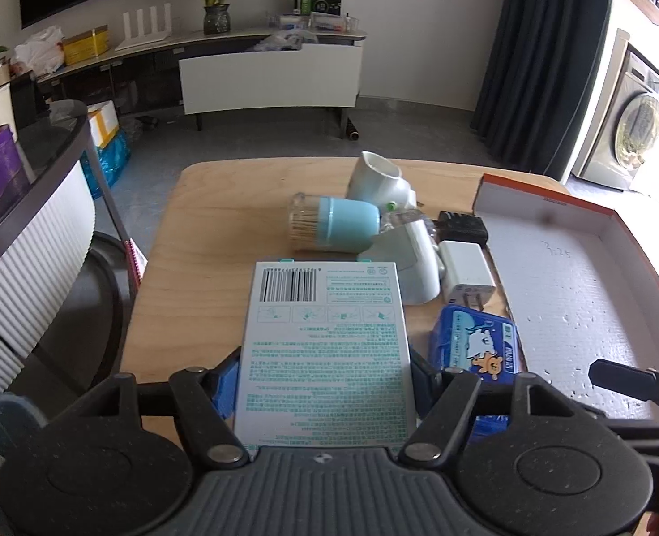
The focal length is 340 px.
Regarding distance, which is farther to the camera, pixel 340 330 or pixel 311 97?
pixel 311 97

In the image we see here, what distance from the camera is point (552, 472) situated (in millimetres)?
45

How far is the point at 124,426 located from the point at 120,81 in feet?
4.583

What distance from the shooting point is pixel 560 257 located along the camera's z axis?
309 millimetres

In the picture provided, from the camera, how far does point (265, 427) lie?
0.105 metres

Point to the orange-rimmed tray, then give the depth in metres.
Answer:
[551, 198], 0.323 metres

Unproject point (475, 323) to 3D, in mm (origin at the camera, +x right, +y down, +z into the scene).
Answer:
(93, 35, 197)

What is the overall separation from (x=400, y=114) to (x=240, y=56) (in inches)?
36.58

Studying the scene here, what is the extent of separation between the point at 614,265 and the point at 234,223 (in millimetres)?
458

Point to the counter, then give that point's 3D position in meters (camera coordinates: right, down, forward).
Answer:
(206,258), at (-0.105, -0.008, 0.273)

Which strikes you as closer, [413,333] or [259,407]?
[259,407]

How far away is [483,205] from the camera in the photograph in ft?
1.114

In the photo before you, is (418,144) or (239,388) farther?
(418,144)

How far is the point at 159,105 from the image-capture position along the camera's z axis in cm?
115.1

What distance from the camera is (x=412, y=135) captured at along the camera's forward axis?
1.367 meters

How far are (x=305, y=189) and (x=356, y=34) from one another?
1006 mm

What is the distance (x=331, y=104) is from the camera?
1050mm

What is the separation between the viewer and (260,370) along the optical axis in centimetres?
11.9

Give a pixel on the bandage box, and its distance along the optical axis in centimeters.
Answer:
(327, 343), 12.7 centimeters

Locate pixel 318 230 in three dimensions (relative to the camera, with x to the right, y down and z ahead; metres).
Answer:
(-0.008, -0.029, 0.257)
